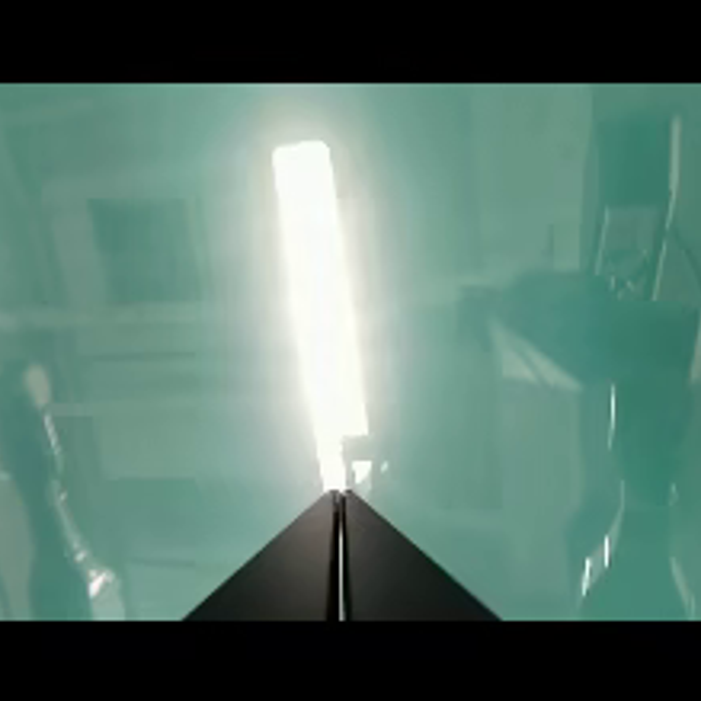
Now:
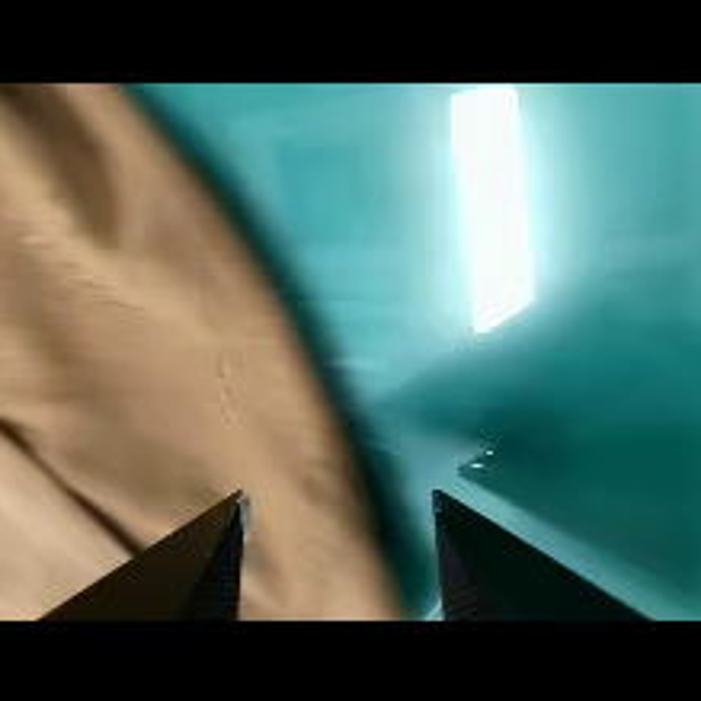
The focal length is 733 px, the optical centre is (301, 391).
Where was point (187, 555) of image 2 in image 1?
on the gripper
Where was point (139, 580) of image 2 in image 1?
on the gripper
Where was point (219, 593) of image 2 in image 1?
on the gripper
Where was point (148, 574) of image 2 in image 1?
on the gripper
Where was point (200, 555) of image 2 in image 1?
on the gripper
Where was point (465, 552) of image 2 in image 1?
on the gripper
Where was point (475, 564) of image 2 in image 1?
on the gripper
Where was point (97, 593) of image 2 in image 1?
on the gripper
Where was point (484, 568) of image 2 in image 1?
on the gripper
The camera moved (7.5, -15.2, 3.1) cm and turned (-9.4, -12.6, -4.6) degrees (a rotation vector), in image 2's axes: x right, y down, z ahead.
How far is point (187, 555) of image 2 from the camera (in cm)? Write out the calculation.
Match in image 1: it moves with the camera, so can't triangulate
Depth ≈ 13.1 cm
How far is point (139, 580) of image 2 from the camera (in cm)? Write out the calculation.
Match in image 1: it moves with the camera, so can't triangulate
Depth ≈ 12.0 cm
